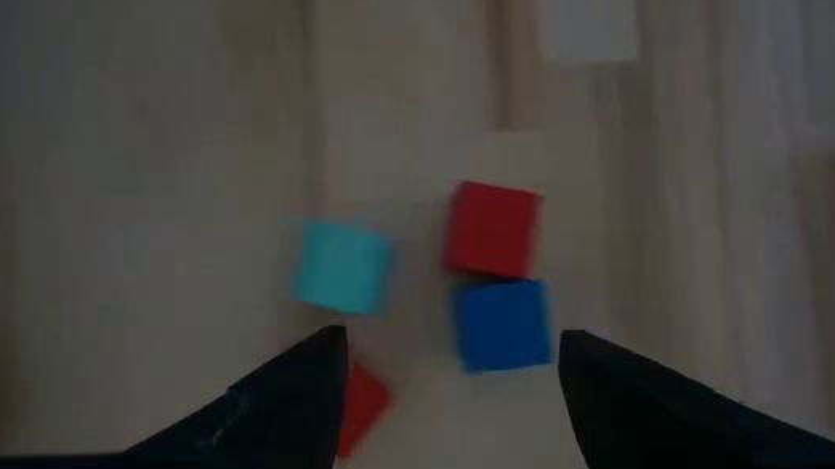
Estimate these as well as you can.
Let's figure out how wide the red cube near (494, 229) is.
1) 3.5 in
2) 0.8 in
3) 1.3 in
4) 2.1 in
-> 3)
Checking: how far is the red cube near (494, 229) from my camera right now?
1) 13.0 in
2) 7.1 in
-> 2)
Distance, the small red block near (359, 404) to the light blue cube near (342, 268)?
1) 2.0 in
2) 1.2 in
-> 1)
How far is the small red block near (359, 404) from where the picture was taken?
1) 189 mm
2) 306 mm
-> 1)
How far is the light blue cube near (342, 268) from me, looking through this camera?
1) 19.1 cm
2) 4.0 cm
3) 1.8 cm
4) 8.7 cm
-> 1)
